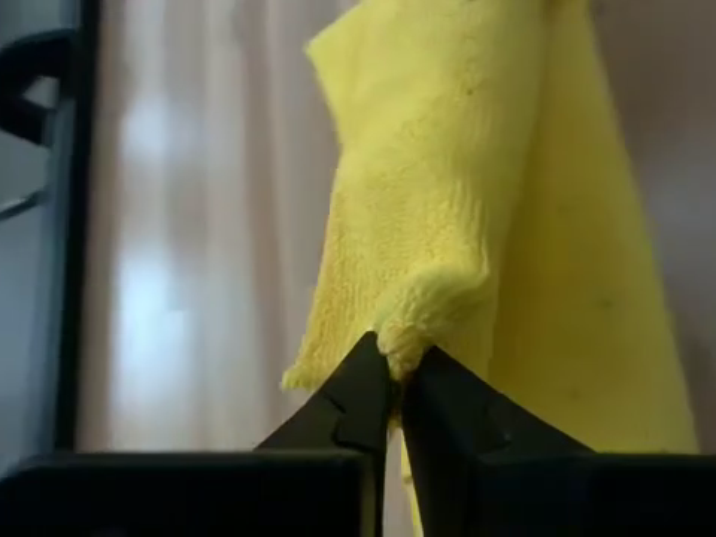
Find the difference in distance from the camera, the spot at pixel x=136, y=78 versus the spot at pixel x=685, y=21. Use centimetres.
14
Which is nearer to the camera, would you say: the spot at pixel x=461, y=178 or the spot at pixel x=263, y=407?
spot at pixel x=461, y=178
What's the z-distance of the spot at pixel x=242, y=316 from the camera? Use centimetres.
22
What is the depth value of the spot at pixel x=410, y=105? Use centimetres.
13
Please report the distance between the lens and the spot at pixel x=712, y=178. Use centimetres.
14
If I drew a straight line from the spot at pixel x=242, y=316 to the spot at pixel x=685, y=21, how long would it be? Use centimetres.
20
